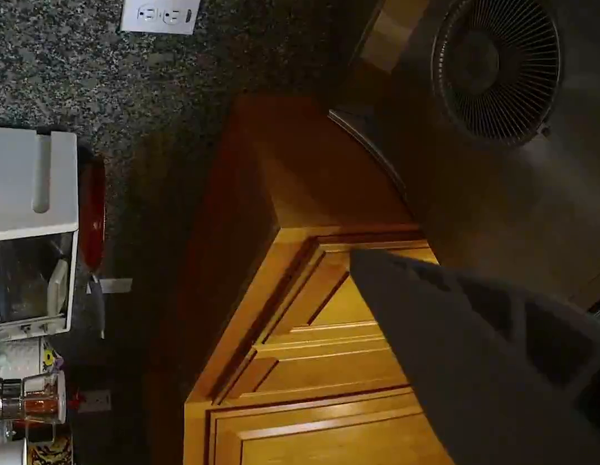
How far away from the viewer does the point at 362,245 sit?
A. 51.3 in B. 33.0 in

B

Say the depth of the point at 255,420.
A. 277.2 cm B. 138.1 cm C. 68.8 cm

B

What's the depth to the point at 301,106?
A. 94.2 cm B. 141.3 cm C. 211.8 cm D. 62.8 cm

A

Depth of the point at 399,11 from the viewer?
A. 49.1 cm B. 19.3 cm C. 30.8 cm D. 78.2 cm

D

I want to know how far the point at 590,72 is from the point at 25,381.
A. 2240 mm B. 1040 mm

B

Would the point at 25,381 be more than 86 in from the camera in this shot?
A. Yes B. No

B

